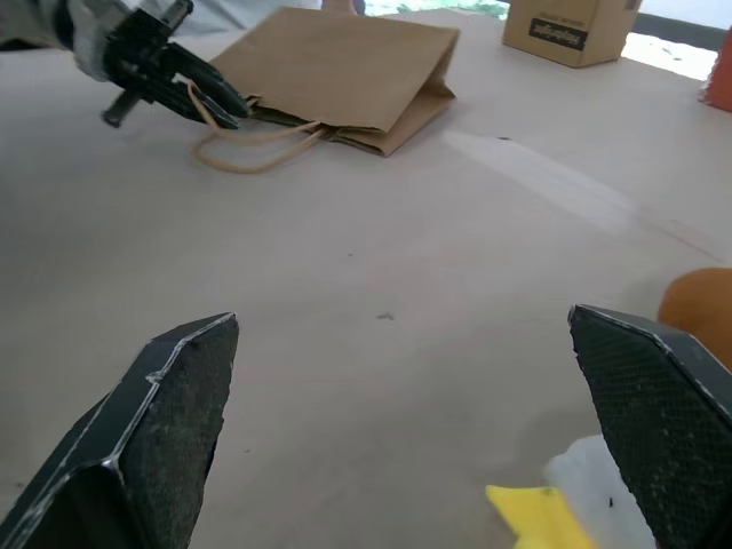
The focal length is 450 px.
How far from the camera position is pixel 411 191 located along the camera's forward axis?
298mm

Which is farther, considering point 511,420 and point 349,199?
point 349,199

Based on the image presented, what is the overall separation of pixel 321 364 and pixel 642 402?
13.2 cm

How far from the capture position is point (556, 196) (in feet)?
0.975

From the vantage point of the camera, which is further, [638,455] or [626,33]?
[626,33]

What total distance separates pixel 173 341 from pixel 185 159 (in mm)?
278

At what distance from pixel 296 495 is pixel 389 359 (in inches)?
2.64

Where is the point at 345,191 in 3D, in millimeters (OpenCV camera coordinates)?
(-9, -54, 295)

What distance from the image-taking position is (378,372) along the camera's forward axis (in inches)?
7.38

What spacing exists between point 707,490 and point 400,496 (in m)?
0.102

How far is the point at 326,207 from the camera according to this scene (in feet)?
0.921

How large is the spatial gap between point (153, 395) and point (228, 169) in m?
0.270

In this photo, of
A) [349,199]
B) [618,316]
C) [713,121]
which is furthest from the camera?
[713,121]

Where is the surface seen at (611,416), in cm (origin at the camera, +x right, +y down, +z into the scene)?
(4.8, 2.7, 8.6)

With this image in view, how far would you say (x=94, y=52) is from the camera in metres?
0.325

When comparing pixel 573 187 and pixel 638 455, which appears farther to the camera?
pixel 573 187

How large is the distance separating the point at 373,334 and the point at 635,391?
13.3 centimetres

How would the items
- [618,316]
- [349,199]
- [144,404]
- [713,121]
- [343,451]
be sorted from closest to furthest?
[144,404], [618,316], [343,451], [349,199], [713,121]

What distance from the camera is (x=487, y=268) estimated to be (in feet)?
0.785

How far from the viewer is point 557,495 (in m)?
0.145

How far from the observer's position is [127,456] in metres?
0.058

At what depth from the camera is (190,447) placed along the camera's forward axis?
0.074 metres

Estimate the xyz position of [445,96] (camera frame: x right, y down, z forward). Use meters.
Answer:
(0.079, -0.165, 0.417)
